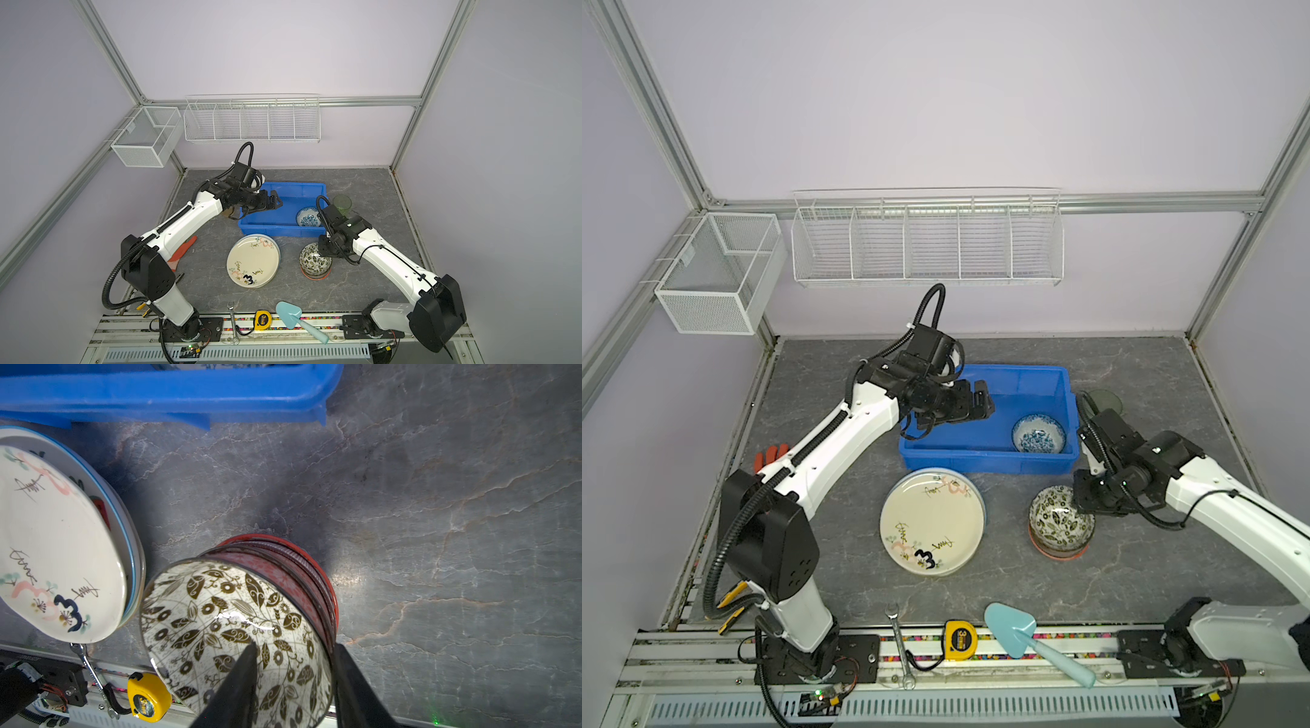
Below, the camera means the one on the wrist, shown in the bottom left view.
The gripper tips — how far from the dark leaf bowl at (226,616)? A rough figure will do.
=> ~8 cm
